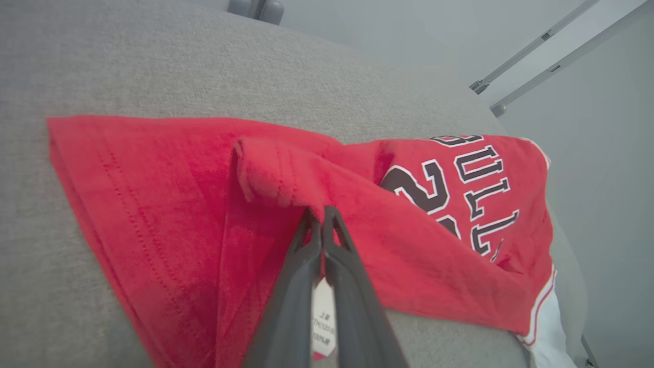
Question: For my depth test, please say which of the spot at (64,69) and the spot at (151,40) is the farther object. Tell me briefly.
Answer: It would be the spot at (151,40).

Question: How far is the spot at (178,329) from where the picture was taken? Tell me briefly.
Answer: It's 98 mm away.

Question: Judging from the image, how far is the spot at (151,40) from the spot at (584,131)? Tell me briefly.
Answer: roughly 1001 mm

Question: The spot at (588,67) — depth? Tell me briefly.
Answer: The depth is 641 mm.

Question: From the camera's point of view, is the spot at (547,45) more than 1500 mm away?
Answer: No

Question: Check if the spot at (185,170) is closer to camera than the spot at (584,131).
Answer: Yes

